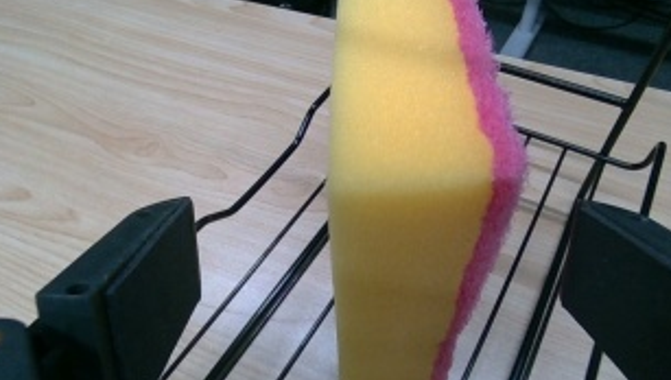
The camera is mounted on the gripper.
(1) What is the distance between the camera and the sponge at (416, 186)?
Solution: Estimated at 73 mm.
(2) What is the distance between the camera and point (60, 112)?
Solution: Estimated at 321 mm.
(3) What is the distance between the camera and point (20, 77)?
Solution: Estimated at 351 mm.
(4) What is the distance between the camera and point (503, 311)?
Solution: Estimated at 207 mm.
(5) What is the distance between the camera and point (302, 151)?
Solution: Estimated at 283 mm.
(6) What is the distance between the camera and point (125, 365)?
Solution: Estimated at 69 mm.
